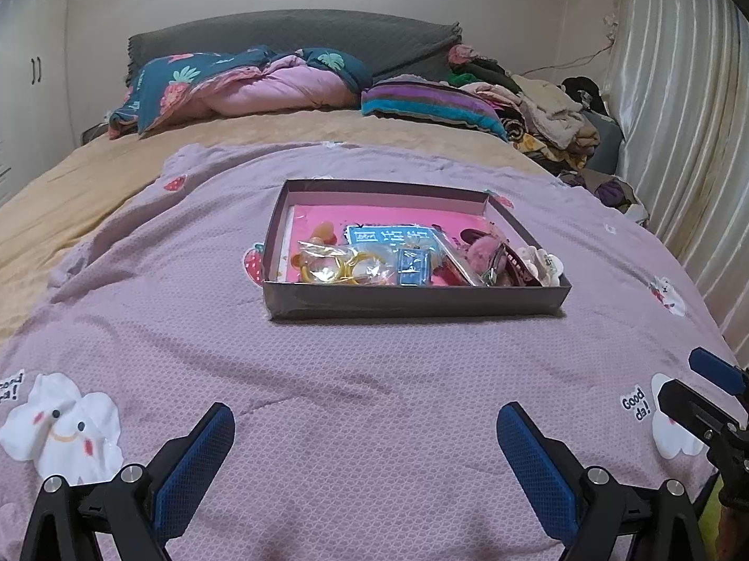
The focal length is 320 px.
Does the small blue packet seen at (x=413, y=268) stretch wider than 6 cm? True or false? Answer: False
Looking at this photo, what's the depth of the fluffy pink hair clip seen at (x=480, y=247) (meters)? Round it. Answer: Approx. 0.30 m
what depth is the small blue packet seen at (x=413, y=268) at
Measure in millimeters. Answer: Approx. 281 mm
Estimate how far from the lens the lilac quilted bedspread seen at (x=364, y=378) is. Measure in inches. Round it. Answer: Approx. 9 in
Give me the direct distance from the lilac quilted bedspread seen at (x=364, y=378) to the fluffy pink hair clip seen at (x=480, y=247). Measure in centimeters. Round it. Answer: Approx. 17 cm
